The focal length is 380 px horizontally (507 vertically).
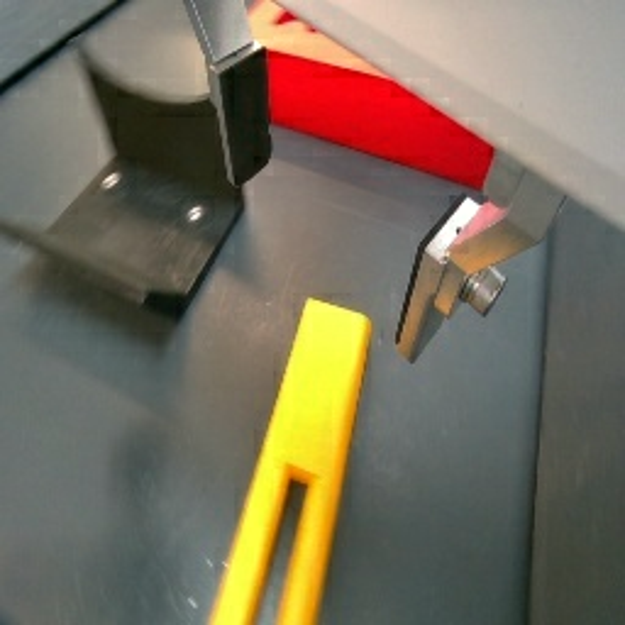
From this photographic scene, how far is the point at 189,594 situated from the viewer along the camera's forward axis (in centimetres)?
16.7

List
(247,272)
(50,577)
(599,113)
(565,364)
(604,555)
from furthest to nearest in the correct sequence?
(247,272)
(565,364)
(50,577)
(604,555)
(599,113)

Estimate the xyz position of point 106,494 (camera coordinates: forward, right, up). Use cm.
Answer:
(18.8, -9.9, -6.8)

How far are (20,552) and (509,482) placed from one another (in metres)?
0.235

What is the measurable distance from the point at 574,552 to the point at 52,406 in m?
0.260

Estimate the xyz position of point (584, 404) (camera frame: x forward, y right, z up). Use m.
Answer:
(0.180, 0.134, -0.033)

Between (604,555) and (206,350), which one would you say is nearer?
(604,555)

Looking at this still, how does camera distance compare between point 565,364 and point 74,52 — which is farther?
point 74,52

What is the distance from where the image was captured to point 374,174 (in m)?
0.301

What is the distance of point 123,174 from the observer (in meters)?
0.296

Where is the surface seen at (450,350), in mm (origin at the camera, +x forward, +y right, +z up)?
(223, 85, -17)

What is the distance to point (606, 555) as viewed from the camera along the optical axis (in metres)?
0.145

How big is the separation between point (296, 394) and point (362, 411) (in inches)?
1.51

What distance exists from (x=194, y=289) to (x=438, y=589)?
184 mm

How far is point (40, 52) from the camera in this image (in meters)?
0.398

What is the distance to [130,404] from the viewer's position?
0.693 ft

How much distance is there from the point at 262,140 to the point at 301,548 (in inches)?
5.42

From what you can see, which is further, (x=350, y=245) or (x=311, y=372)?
(x=350, y=245)

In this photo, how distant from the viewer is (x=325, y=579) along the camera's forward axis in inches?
6.64

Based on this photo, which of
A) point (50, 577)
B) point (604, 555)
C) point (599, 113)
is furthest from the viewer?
point (50, 577)

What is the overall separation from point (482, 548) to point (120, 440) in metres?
0.184

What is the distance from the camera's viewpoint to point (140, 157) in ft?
0.966

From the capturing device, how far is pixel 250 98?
16.2cm
